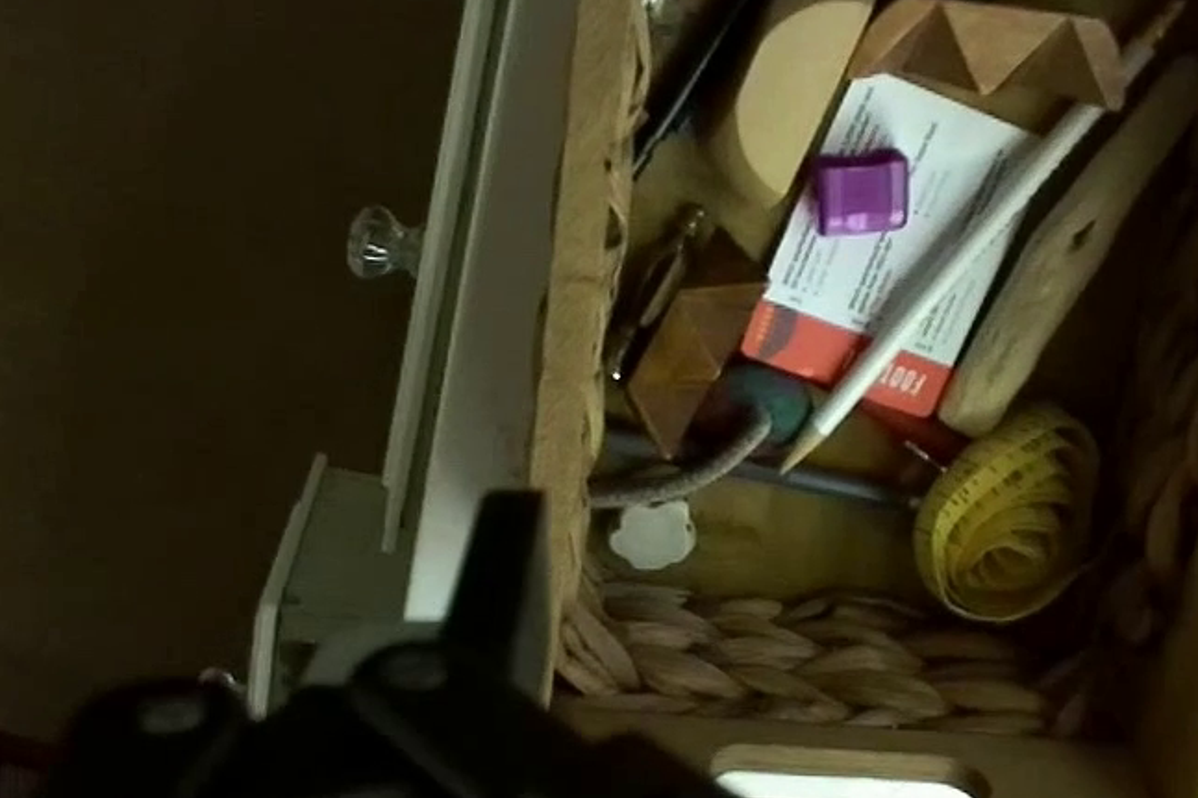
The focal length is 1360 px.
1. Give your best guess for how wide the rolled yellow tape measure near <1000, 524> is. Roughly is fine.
Approx. 7 cm
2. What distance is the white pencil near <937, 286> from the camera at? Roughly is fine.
Approx. 40 cm
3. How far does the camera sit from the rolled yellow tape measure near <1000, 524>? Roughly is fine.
Approx. 42 cm
